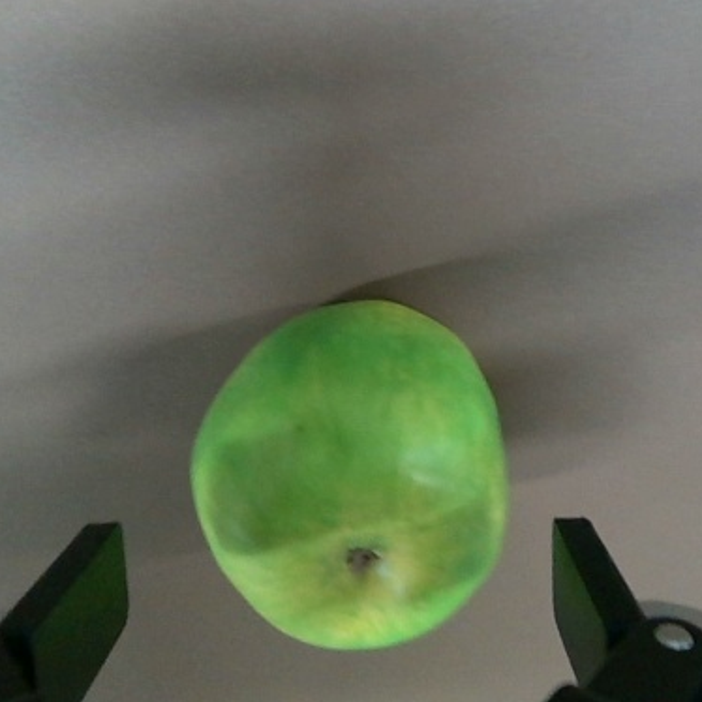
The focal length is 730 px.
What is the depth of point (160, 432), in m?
0.227
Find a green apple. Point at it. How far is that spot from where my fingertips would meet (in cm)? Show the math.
Where the fingertips would meet: pixel (339, 534), depth ≈ 16.4 cm
Green apple: pixel (351, 481), depth ≈ 15.7 cm
Ahead = object depth - fingertip depth = 15.7 - 16.4 = -0.7 cm
Right of the fingertips ≈ 0.3 cm
Down from the fingertips ≈ -1.4 cm
Distance = √(ahead² + right² + down²) = √((-0.7)² + 0.3² + (-1.4)²) = 1.6 cm
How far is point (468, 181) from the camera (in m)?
0.193
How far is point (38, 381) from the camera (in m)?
0.221
